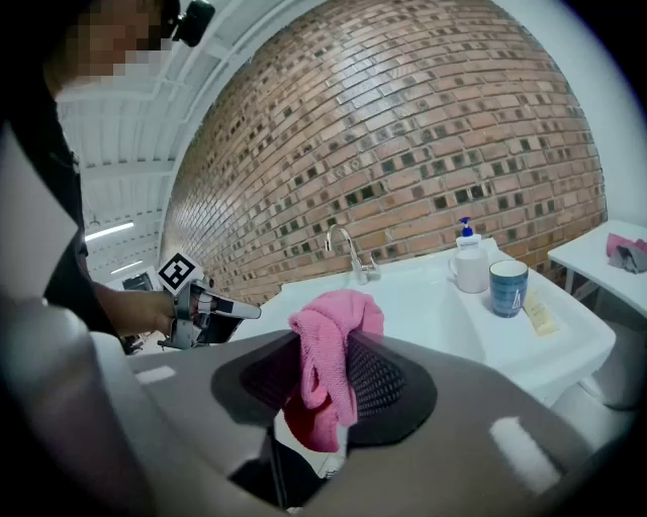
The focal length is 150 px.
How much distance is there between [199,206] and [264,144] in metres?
1.003

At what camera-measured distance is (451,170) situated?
37.7cm

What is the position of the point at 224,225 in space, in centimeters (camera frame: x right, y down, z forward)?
(-76.2, -23.5, 102.8)

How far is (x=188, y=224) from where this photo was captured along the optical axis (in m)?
1.418

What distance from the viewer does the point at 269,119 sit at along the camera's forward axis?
0.617 meters

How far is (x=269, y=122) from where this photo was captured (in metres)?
0.622

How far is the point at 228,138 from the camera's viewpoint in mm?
776

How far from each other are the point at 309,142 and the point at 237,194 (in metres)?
0.592

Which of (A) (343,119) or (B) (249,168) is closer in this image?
(A) (343,119)

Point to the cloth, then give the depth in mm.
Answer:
[327,352], 93 mm

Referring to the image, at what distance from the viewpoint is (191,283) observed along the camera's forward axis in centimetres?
20.2

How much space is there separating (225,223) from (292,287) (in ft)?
2.370

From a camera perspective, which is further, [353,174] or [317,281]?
[317,281]

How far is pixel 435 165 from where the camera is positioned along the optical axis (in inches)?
15.68

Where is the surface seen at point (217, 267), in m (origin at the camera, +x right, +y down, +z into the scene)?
(-1.022, 0.101, 1.277)

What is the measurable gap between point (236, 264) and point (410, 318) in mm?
1187

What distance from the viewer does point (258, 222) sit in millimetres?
848

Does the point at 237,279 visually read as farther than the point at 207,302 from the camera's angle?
Yes
